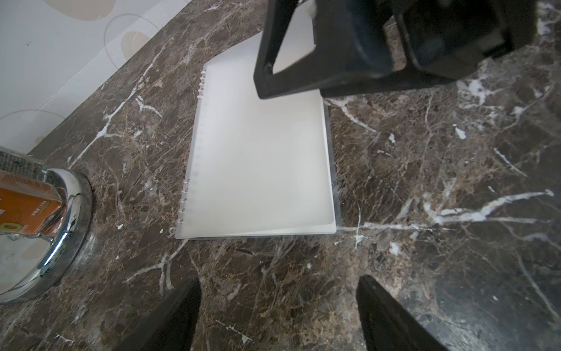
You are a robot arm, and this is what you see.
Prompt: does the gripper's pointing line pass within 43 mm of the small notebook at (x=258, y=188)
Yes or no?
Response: yes

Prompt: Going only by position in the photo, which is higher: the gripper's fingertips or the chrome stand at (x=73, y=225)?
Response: the chrome stand at (x=73, y=225)

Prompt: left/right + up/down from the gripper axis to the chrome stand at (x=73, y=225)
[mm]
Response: left by 228 mm and down by 57 mm

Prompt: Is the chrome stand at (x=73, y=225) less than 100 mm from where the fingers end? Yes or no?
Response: no

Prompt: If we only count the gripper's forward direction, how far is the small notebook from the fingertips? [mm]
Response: approximately 107 mm

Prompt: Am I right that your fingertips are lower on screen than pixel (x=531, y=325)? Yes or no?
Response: no

